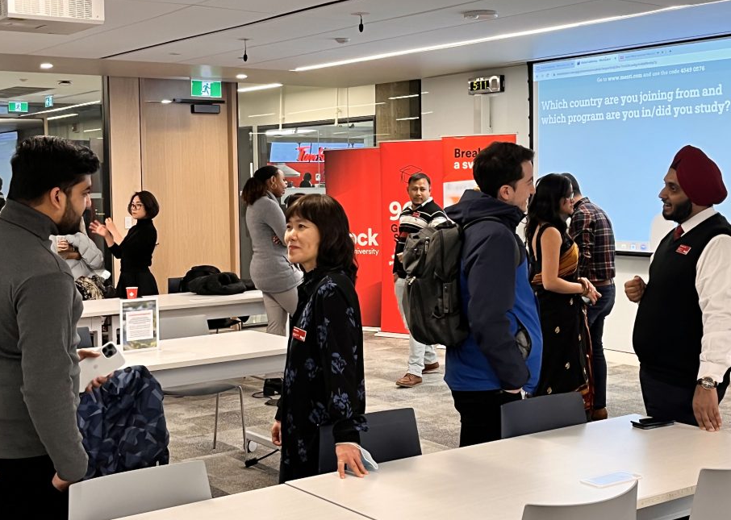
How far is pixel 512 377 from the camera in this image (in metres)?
3.31

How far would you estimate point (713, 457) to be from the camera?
2918mm

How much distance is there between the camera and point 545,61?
31.3ft

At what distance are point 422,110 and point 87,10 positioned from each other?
6.16 m

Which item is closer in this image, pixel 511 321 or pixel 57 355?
pixel 57 355

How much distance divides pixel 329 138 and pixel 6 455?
9.46 meters

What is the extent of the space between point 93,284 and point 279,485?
5.24m

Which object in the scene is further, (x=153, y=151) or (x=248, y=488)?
(x=153, y=151)

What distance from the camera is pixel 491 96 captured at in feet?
33.3

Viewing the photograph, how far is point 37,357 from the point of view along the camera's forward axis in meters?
2.39

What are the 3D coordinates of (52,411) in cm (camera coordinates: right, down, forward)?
(-81, 39, 241)

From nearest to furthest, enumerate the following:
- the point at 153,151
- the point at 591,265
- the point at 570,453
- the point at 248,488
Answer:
the point at 570,453 < the point at 248,488 < the point at 591,265 < the point at 153,151

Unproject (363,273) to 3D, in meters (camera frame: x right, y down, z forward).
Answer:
(-0.02, 0.16, 10.50)

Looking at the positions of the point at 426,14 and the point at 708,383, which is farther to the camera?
the point at 426,14

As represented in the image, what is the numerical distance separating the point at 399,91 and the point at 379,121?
49 centimetres

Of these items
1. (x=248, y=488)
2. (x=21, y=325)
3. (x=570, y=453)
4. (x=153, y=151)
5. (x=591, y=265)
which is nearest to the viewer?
(x=21, y=325)

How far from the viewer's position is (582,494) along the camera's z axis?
8.54ft

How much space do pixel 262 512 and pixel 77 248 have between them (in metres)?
5.70

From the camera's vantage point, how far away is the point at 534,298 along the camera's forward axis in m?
3.56

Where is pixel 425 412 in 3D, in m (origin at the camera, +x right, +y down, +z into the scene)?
(0.44, 1.12, 6.79)

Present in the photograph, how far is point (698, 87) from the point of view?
828 cm

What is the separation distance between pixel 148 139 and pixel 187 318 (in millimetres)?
5044

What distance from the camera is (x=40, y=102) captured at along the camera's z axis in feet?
33.3
